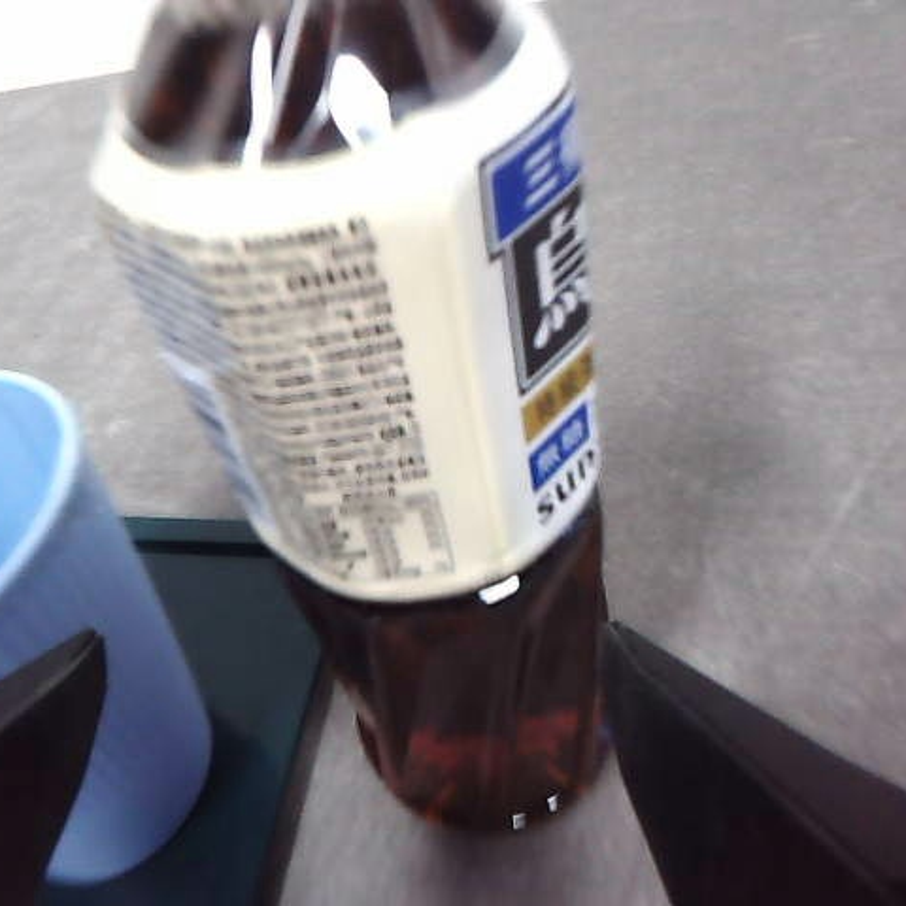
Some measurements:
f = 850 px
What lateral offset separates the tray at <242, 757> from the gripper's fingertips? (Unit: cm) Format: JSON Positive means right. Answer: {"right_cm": -3}
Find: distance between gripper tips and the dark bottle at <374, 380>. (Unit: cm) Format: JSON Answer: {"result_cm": 4}
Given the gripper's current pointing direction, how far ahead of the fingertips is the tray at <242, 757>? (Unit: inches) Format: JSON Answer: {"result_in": 3}
